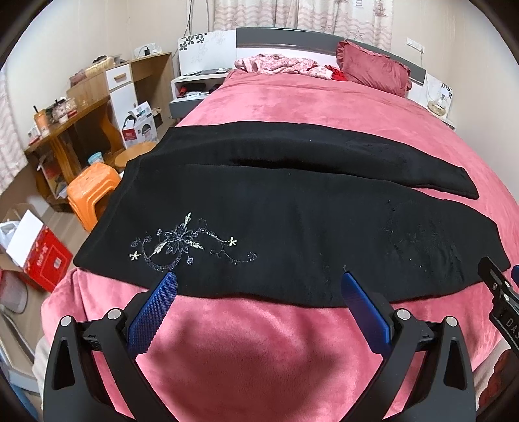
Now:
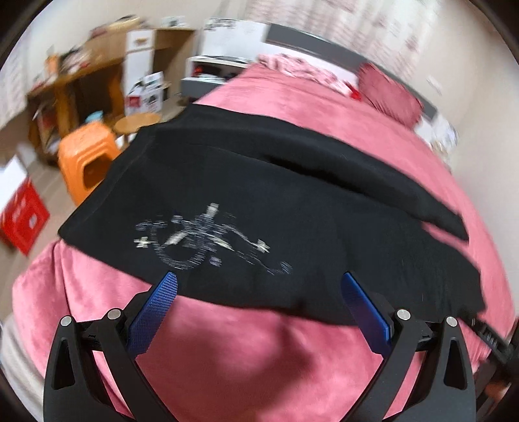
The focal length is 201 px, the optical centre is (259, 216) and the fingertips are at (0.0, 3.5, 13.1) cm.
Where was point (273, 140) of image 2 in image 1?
[242, 143]
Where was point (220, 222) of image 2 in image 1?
[195, 227]
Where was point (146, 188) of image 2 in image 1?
[136, 212]
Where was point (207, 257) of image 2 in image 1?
[184, 259]
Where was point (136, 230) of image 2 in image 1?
[131, 247]
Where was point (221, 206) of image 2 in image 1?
[194, 214]
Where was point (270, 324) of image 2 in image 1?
[242, 310]
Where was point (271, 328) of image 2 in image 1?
[244, 314]
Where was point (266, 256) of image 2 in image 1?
[235, 250]
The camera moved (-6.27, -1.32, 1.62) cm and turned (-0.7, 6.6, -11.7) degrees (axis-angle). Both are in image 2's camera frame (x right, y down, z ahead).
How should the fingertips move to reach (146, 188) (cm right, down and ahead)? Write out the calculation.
Same point in image 1: (136, 212)
Lens distortion: too large to triangulate
Depth by eye ≈ 20.4 cm
Right of the camera ≈ -13.1 cm
Down from the camera ≈ -3.2 cm
Offset = (right, down, depth) − fingertips = (-13.1, -3.2, 20.4) − (0.0, 3.5, 13.1) = (-13.1, -6.7, 7.3) cm
Would the fingertips close on that exact spot? no
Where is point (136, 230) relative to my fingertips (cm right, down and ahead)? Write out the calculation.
Same point in image 1: (131, 247)
Lens distortion: too large to triangulate
Depth by eye ≈ 17.1 cm
Right of the camera ≈ -12.1 cm
Down from the camera ≈ 1.4 cm
Offset = (right, down, depth) − fingertips = (-12.1, 1.4, 17.1) − (0.0, 3.5, 13.1) = (-12.1, -2.1, 4.0) cm
Would the fingertips close on that exact spot? no
